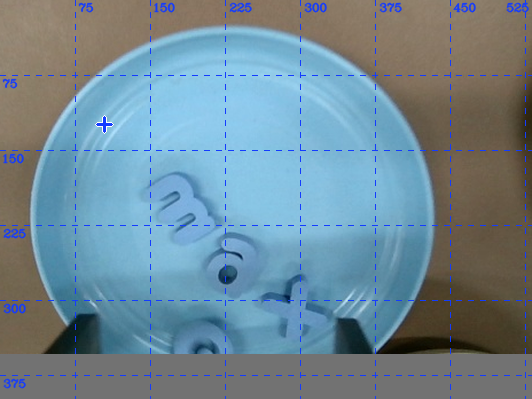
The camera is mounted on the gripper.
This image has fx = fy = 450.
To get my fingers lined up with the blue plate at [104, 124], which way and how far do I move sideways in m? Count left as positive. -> 0.059
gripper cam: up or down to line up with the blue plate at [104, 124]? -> up
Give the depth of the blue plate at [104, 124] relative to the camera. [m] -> 0.218
